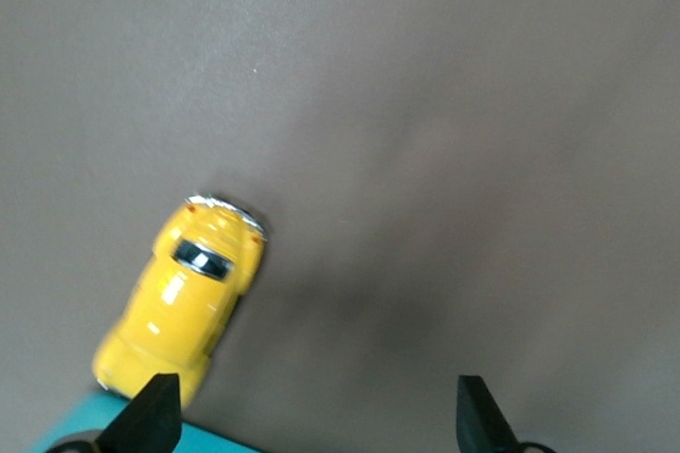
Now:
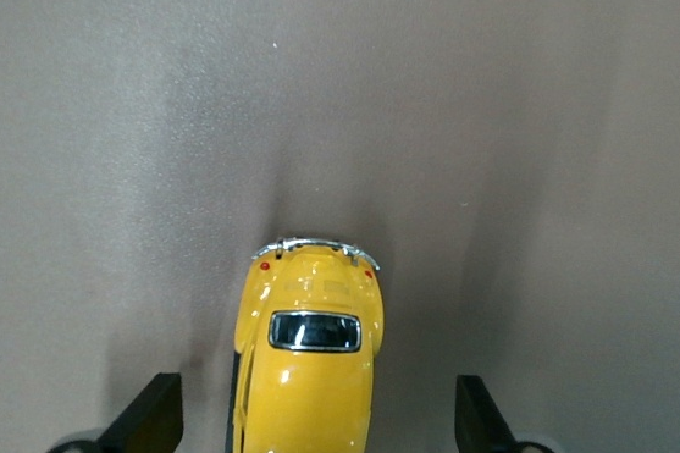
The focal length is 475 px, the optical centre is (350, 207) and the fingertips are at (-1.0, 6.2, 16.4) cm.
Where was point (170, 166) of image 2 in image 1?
[158, 121]
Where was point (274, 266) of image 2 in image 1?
[196, 211]
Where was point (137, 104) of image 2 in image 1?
[152, 75]
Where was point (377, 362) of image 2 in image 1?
[245, 299]
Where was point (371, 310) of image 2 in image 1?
[247, 263]
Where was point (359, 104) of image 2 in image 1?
[296, 129]
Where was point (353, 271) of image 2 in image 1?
[246, 234]
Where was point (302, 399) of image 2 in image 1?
[178, 298]
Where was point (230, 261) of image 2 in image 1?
[173, 197]
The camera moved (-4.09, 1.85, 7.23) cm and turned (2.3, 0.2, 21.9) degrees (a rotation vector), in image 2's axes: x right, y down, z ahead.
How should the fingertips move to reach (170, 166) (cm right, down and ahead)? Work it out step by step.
Same point in image 1: (158, 121)
Lens distortion: small
Corrected for the turn = (158, 121) rotated by (-2.3, -0.2, -21.9) degrees = (142, 218)
Disparity in y = 218 - 166 = 52 px
Pixels from centre = 218 - 207 = 11 px
Depth = (focal length * move down - pixels from centre * move ahead) / disparity = (475 * 1.85 - 11 * 7.23) / 52 = (878.75 - 79.53) / 52 = 799.22 / 52 = 15.4 cm
Right of the camera = (x - centre x) * depth / focal length = (170 - 350) * 15.4 / 475 = -5.8 cm
Down from the camera = (y - centre y) * depth / focal length = (166 - 207) * 15.4 / 475 = -1.3 cm
Offset = (right, down, depth) - fingertips = (-5.8, -1.3, 15.4) - (-1.0, 6.2, 16.4) = (-4.8, -7.5, -1.0) cm
Between the fingers? no
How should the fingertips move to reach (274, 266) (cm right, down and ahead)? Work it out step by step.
Same point in image 1: (196, 211)
Lens distortion: small
Corrected for the turn = (196, 211) rotated by (-2.3, -0.2, -21.9) degrees = (210, 287)
Disparity in x = 210 - 274 = -64 px
Pixels from centre = 210 - 350 = -140 px
Depth = (focal length * move right - pixels from centre * move ahead) / disparity = (475 * (-4.09) - (-140) * 7.23) / (-64) = (-1942.75 - (-1012.2)) / (-64) = -930.55 / (-64) = 14.5 cm
Right of the camera = (x - centre x) * depth / focal length = (274 - 350) * 14.5 / 475 = -2.3 cm
Down from the camera = (y - centre y) * depth / focal length = (266 - 207) * 14.5 / 475 = 1.8 cm
Offset = (right, down, depth) - fingertips = (-2.3, 1.8, 14.5) - (-1.0, 6.2, 16.4) = (-1.3, -4.4, -1.9) cm
Between the fingers? no
